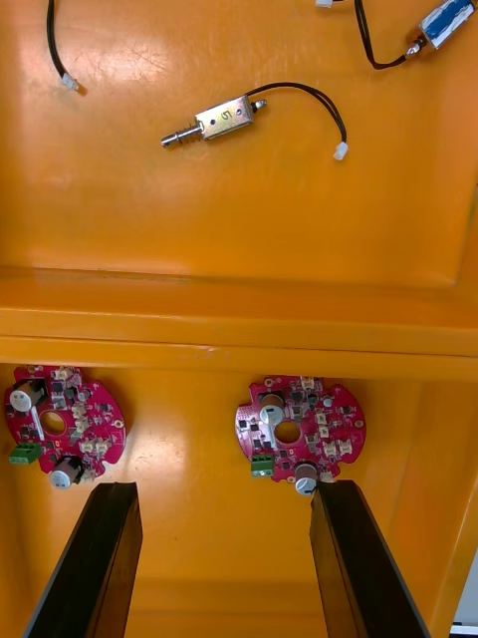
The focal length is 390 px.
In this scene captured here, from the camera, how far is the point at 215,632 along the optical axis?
338 millimetres

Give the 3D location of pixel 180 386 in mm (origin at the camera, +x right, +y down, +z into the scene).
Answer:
(-34, 54, 275)

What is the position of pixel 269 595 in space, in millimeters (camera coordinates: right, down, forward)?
(35, 252, 340)

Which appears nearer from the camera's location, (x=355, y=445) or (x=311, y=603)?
(x=355, y=445)

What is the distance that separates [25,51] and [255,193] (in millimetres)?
148

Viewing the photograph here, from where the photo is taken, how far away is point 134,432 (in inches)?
11.27

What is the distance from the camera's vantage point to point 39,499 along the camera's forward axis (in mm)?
305

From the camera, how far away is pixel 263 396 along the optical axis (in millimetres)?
270

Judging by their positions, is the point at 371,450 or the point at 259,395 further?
the point at 371,450

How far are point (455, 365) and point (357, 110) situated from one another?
152 millimetres

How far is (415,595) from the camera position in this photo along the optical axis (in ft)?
0.922

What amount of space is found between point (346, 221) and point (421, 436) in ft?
0.541

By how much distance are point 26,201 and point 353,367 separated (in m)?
0.213

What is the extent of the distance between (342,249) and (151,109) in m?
0.141

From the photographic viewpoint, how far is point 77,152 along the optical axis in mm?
228

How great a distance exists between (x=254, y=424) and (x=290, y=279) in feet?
0.351

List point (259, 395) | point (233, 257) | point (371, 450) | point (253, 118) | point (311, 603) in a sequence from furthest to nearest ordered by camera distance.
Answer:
point (311, 603) > point (371, 450) > point (259, 395) > point (233, 257) > point (253, 118)

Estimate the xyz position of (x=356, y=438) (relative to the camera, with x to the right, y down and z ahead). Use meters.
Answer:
(0.089, 0.090, 0.273)

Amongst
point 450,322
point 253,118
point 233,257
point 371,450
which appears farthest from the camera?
point 371,450

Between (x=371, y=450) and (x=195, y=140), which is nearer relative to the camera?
(x=195, y=140)

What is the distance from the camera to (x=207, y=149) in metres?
0.229

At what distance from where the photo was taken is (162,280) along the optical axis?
24.7cm

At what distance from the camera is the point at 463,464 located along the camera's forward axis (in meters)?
0.235
